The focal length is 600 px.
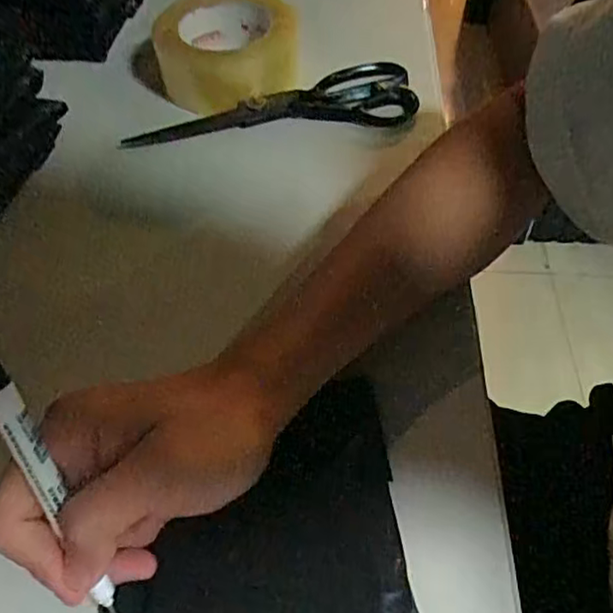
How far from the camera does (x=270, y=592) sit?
9.80 inches

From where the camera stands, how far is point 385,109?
0.474m

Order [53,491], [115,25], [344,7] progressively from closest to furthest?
[53,491] → [115,25] → [344,7]

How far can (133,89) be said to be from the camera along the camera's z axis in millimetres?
510

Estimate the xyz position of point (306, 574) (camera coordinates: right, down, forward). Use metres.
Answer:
(0.000, 0.113, 0.250)

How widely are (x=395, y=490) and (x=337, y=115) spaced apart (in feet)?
1.008

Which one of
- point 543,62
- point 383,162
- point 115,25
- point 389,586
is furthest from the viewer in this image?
point 115,25

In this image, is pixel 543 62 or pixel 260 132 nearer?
pixel 543 62

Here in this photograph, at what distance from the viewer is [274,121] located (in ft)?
1.558

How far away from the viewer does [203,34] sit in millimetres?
524

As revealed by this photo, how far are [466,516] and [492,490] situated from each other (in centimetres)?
2.0

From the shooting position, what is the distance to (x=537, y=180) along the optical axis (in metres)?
0.339

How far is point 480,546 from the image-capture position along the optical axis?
0.875ft

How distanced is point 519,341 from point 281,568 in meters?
1.094

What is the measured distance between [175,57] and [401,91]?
182 millimetres

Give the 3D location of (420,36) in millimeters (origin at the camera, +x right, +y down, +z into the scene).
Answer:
(151, -358, 788)

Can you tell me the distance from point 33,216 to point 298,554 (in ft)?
0.984

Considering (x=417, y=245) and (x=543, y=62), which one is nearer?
(x=543, y=62)

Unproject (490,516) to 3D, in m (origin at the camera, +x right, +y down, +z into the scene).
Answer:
(0.086, 0.098, 0.277)

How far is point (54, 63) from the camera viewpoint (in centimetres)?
51.7

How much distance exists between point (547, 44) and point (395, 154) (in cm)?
19.0

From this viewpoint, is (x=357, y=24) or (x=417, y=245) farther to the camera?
(x=357, y=24)

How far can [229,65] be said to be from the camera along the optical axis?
1.553 feet
